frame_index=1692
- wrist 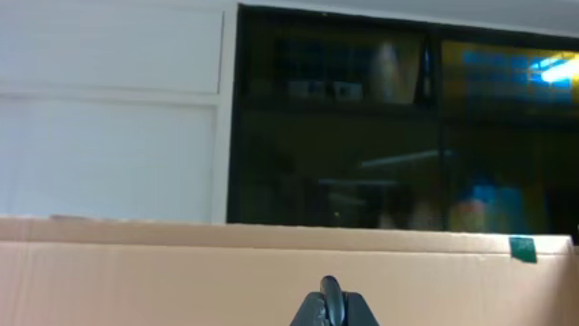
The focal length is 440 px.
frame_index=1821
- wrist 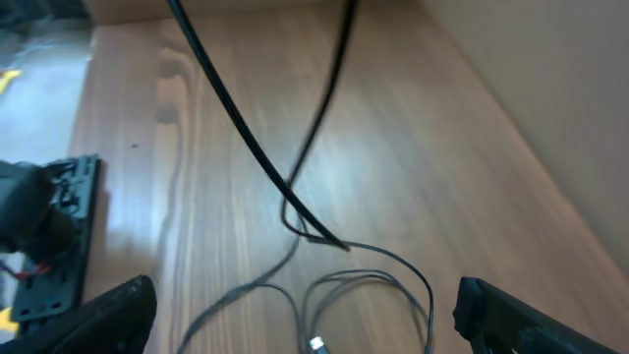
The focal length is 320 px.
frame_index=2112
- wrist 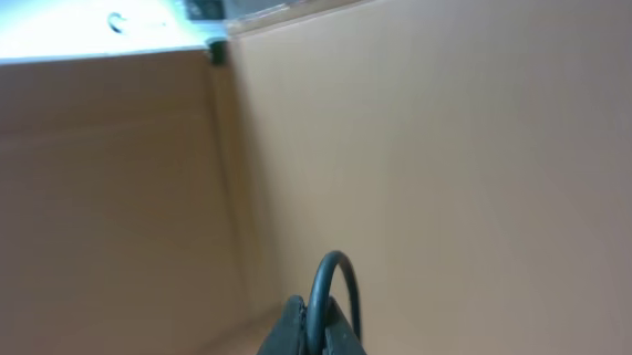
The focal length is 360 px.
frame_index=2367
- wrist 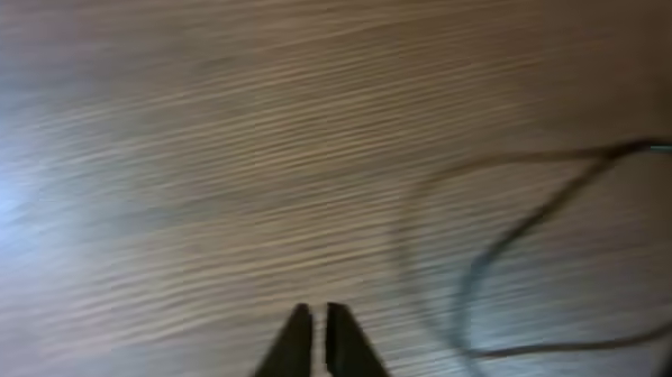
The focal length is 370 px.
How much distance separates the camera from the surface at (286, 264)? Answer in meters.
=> 0.15 m
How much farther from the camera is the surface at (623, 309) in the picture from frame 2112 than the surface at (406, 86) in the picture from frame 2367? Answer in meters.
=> 0.27 m
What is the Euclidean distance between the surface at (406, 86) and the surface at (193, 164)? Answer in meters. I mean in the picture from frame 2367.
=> 0.09 m
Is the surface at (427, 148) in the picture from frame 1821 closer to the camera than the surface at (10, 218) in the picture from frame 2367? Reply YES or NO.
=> NO
